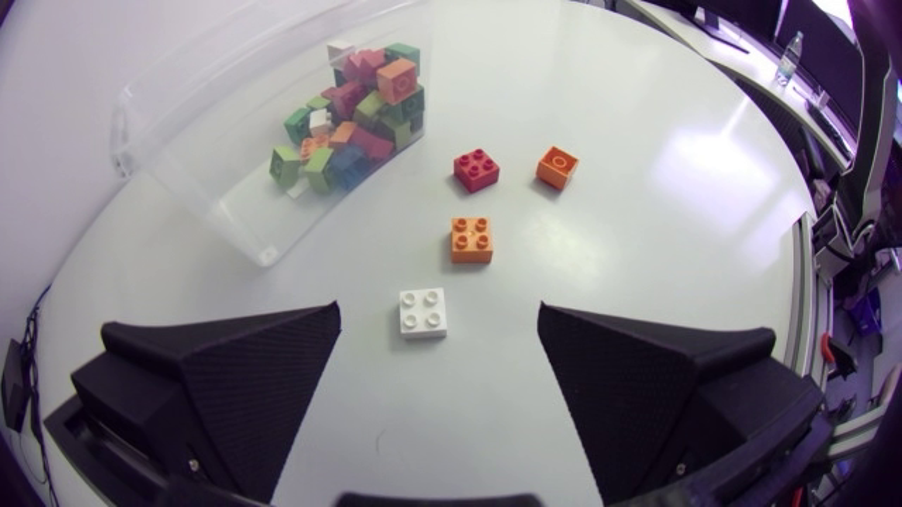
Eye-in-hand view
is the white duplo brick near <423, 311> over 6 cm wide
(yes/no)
No

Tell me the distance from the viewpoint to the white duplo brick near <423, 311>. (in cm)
21.6

